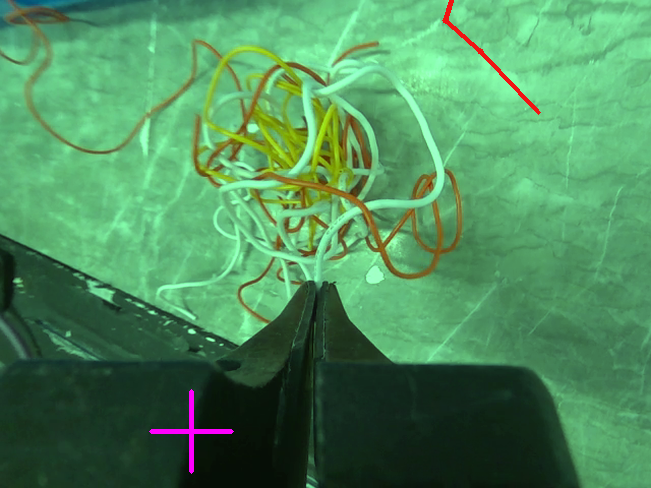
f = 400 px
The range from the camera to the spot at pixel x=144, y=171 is 0.267 meters.
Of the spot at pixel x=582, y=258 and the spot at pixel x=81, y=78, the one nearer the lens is the spot at pixel x=582, y=258.
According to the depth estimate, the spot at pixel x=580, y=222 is 0.163 meters from the camera.
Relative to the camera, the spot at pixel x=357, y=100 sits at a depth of 0.196 meters.
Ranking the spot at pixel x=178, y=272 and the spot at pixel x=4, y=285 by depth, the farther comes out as the spot at pixel x=4, y=285.
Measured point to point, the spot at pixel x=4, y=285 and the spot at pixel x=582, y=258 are 0.441 meters apart.
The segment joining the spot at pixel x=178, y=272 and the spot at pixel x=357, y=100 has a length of 0.164 meters.
